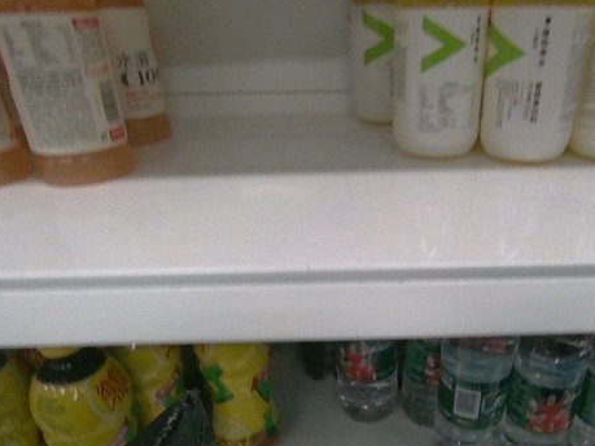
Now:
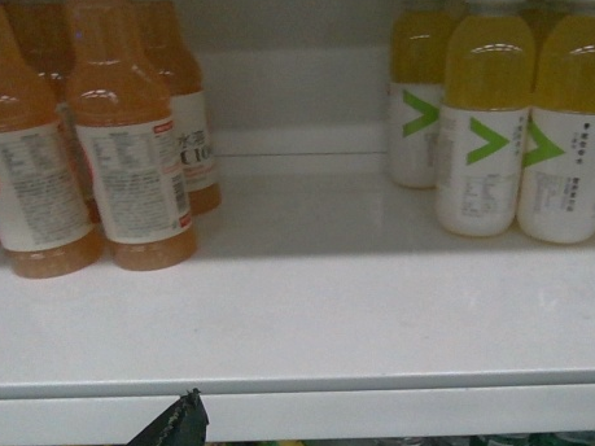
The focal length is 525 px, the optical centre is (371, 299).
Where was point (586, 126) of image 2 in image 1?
[548, 21]
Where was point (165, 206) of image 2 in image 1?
[91, 114]
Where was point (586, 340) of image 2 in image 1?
[542, 240]
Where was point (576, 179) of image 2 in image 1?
[538, 85]
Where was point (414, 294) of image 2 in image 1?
[359, 205]
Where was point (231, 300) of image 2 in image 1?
[160, 210]
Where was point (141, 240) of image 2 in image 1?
[66, 151]
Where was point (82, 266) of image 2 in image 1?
[5, 183]
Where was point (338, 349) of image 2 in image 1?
[266, 248]
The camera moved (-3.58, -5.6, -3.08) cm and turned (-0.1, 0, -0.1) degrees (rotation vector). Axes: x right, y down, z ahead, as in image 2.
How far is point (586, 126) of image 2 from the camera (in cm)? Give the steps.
Same point in image 1: (548, 21)
Lens distortion: small
Corrected for the turn = (548, 21) rotated by (0.1, 0, 0.1) degrees = (549, 20)
Shift in y = 20 − 126 = -106 px
Pixels from centre = 20 − 299 = -279 px
Depth = (focal length × move down − pixels from centre × move ahead) / shift = (525 × (-5.6) − (-279) × (-3.08)) / (-106) = (-2940 − 859.32) / (-106) = -3799.32 / (-106) = 35.8 cm
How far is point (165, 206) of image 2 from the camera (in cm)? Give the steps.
Same point in image 1: (91, 114)
Lens distortion: small
Corrected for the turn = (91, 114) rotated by (0.1, 0, 0.1) degrees = (91, 112)
Shift in y = 112 − 206 = -94 px
Pixels from centre = 112 − 299 = -187 px
Depth = (focal length × move down − pixels from centre × move ahead) / shift = (525 × (-5.6) − (-187) × (-3.08)) / (-94) = (-2940 − 575.96) / (-94) = -3515.96 / (-94) = 37.4 cm
